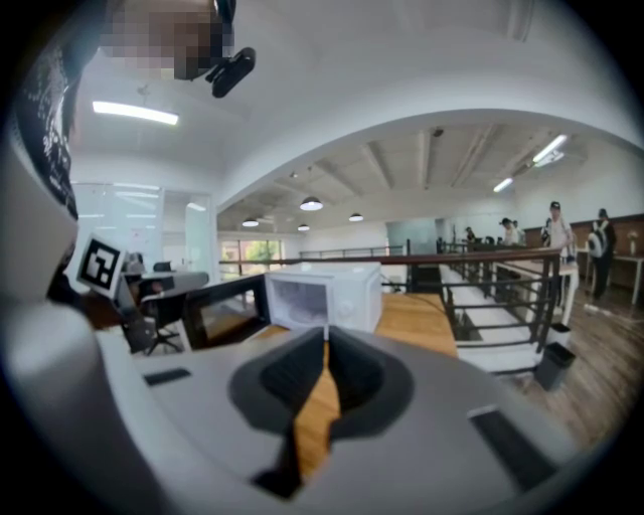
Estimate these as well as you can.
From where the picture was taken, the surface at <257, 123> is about 1.934 metres away.
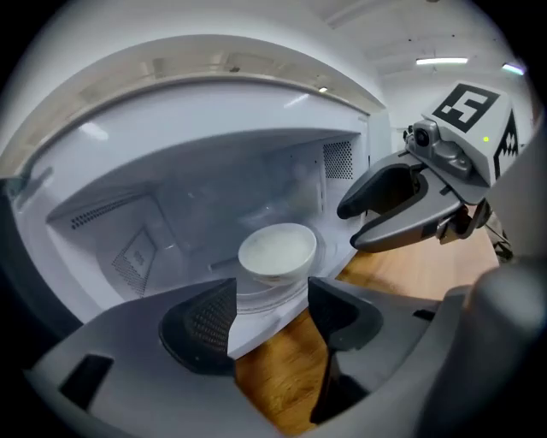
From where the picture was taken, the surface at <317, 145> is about 0.190 metres away.
